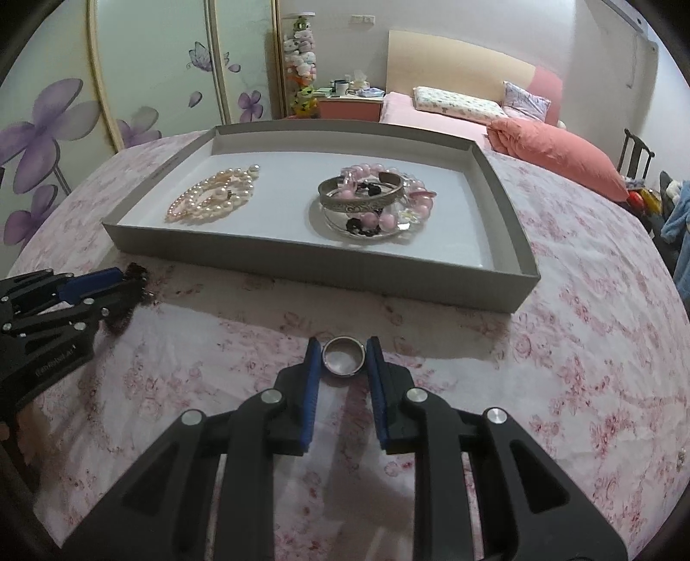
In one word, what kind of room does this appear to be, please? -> Bedroom
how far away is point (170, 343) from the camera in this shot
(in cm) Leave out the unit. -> 13.0
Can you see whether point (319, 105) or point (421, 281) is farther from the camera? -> point (319, 105)
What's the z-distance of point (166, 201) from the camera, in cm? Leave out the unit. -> 22.6
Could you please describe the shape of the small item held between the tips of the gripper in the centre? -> A round ring
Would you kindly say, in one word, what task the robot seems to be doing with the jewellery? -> Sorting
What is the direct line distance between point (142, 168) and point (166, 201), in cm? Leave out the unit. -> 18.7
